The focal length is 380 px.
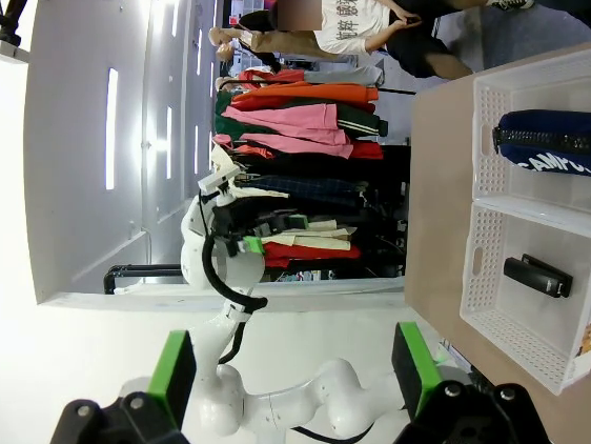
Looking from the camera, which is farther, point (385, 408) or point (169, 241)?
point (169, 241)

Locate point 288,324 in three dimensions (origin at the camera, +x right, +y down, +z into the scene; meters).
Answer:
(-0.036, 0.553, 2.013)

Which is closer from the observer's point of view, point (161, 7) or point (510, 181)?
point (510, 181)

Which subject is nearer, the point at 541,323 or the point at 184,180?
the point at 541,323

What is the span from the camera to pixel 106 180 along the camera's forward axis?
2.990m

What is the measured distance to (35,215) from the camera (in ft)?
6.076

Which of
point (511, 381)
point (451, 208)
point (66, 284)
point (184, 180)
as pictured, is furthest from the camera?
point (184, 180)

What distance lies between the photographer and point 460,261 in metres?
0.779

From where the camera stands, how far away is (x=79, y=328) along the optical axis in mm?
1867

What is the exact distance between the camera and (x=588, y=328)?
1.179 ft

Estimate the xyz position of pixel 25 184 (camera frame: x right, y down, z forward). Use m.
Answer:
(-1.488, -0.210, 1.736)

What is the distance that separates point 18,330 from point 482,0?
3.111 metres

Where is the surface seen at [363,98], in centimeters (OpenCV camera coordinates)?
(35.5, -64.4, 190.5)

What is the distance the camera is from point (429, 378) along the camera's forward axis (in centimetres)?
10.4

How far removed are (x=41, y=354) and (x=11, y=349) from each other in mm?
251

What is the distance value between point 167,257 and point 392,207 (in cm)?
299.0

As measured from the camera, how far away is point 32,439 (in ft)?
6.361

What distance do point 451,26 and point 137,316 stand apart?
100.01 inches

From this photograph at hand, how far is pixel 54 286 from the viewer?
2.043 m

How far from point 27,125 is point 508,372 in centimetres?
234.4

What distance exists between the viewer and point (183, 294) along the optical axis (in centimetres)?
229.5

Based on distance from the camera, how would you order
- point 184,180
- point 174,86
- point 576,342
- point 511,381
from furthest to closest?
point 184,180 → point 174,86 → point 511,381 → point 576,342

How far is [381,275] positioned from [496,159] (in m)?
2.363
